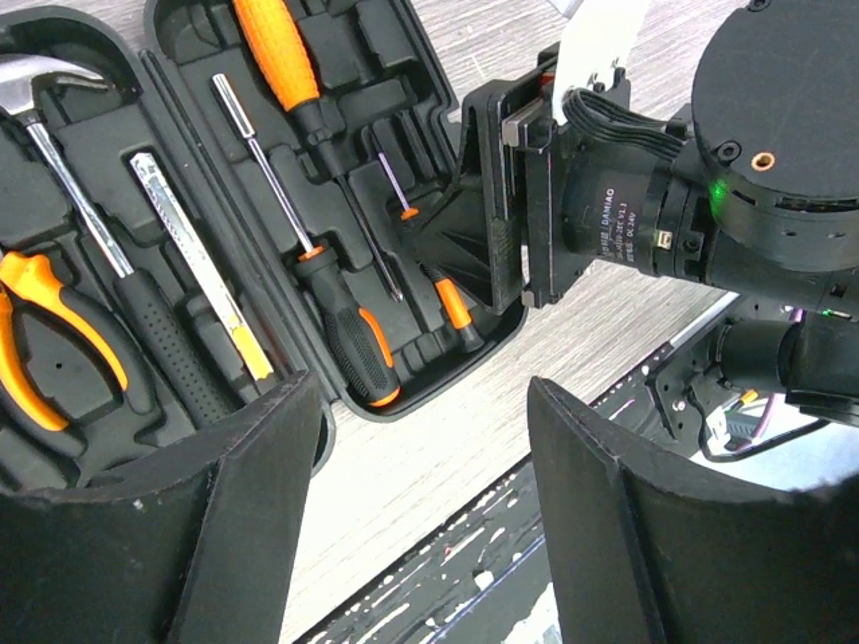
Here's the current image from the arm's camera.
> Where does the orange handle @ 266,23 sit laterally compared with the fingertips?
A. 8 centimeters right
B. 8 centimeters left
B
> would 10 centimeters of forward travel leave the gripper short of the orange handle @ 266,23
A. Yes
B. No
A
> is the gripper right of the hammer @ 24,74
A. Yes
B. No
A
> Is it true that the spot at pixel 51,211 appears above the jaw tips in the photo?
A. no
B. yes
B
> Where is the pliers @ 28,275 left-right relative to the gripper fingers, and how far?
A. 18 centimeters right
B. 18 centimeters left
B
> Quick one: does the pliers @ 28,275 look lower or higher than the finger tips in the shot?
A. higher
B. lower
A
